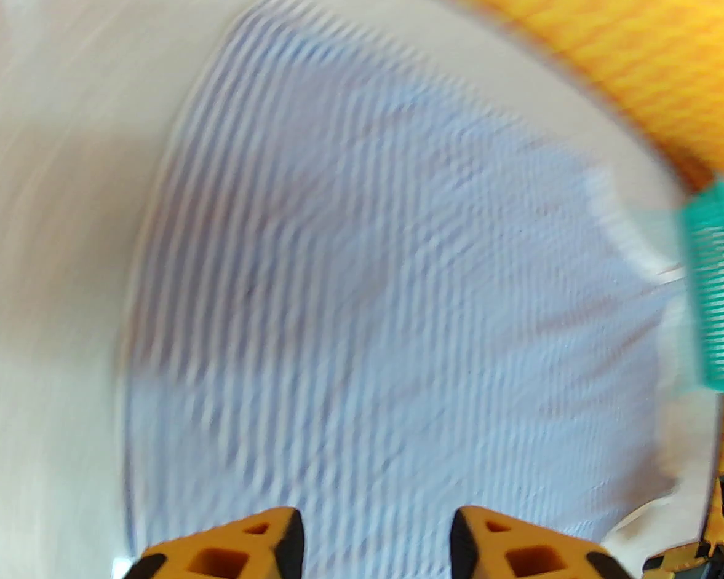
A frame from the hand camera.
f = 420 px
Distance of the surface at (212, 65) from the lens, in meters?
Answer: 0.204 m.
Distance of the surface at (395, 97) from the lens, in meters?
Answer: 0.255 m.
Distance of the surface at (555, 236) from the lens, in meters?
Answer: 0.300 m.
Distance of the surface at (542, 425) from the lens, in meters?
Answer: 0.263 m.
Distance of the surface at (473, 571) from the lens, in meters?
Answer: 0.062 m.
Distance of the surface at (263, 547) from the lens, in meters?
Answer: 0.065 m.
